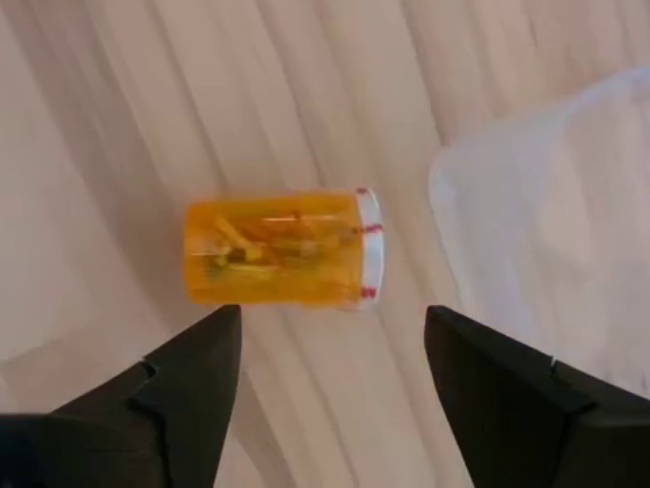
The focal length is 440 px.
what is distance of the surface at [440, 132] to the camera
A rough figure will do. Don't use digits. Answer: nineteen centimetres
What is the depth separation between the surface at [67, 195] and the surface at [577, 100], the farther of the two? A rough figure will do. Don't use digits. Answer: four centimetres
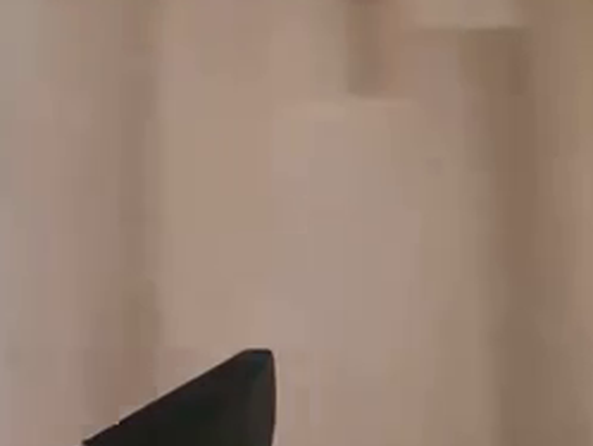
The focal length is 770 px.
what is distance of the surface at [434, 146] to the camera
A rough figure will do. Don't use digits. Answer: twenty-seven centimetres
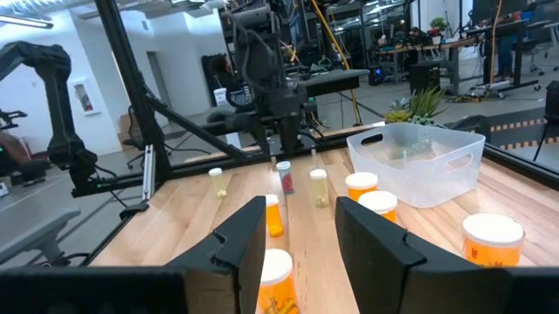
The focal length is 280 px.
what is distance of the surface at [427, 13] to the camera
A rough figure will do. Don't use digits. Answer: three hundred ninety-two centimetres
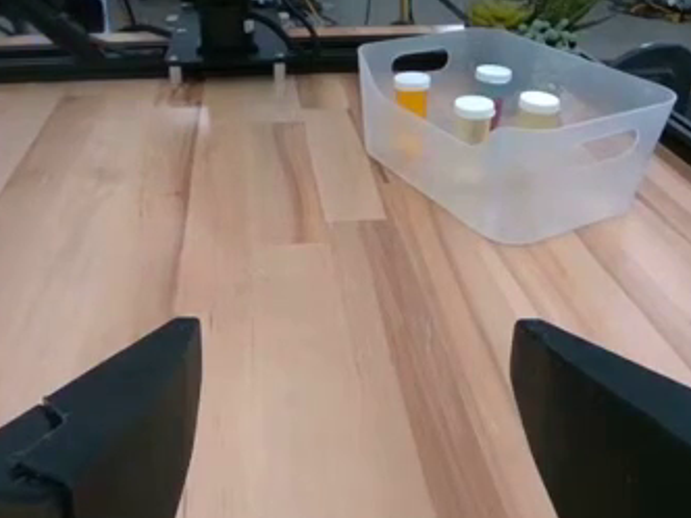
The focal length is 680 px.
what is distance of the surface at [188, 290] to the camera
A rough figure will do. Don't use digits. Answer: thirty-eight centimetres
